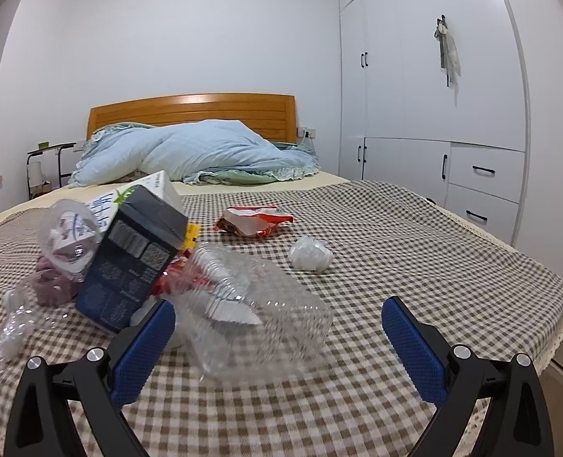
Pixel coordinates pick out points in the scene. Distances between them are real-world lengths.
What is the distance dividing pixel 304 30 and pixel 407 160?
154.4 centimetres

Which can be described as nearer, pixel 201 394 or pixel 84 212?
pixel 201 394

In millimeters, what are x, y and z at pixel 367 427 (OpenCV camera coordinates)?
(59, 136, 127)

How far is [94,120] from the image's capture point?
1.552 m

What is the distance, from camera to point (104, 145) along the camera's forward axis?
135.2cm

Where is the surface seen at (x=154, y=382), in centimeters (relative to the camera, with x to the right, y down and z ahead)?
(-9.9, 12.0, 15.4)

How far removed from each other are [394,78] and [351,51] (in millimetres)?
708

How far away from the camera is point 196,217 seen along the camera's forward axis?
59.0 centimetres

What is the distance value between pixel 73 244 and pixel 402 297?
1.211 ft

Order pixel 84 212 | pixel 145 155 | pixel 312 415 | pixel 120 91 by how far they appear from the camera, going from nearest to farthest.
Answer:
1. pixel 312 415
2. pixel 84 212
3. pixel 145 155
4. pixel 120 91

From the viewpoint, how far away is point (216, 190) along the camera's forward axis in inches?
37.78

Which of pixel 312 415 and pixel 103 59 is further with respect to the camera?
pixel 103 59

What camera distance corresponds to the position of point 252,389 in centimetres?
16.3

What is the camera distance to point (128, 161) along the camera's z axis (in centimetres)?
124.7

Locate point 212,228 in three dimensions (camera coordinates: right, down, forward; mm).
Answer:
(-141, 0, 509)

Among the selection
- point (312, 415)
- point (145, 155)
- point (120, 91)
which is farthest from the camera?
point (120, 91)

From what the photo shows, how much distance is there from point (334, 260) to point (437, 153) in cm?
107.8

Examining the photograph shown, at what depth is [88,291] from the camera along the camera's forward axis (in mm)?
176

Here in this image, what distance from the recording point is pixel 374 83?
1504 millimetres

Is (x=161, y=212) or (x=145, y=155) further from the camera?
(x=145, y=155)

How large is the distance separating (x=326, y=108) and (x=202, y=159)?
1416 mm

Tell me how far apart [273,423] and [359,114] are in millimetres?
2029

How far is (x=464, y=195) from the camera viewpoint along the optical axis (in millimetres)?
948
